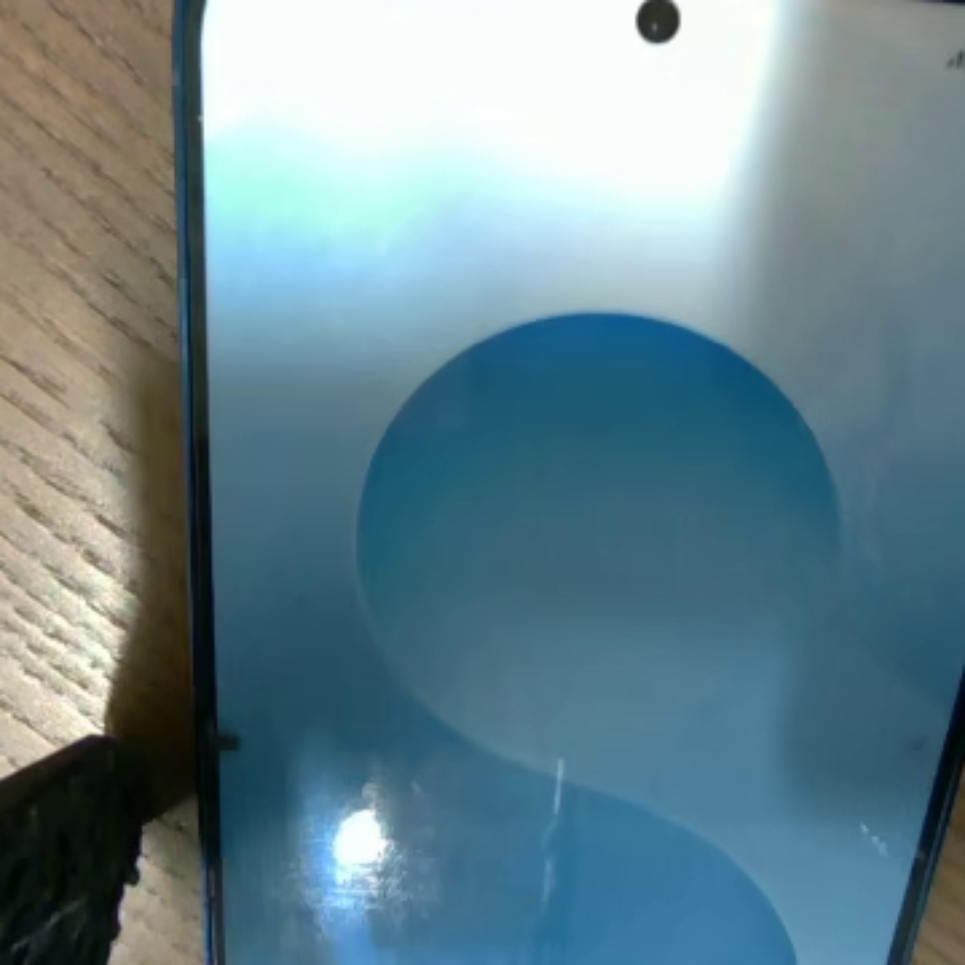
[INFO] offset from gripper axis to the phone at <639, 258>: Right 8 millimeters, up 56 millimeters.
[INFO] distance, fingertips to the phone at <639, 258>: 57 millimeters.
